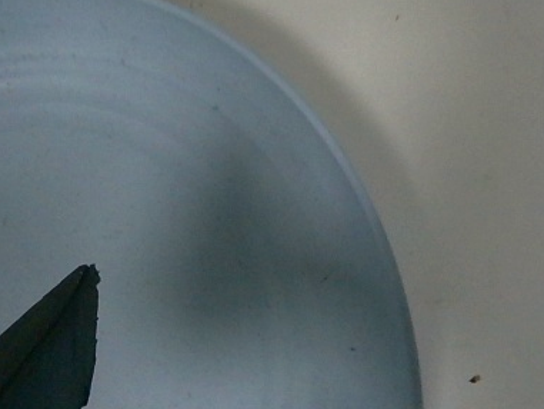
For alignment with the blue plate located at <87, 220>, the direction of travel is left.
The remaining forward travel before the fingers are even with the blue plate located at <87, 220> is 5.5 cm.
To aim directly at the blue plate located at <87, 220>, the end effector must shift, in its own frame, down.
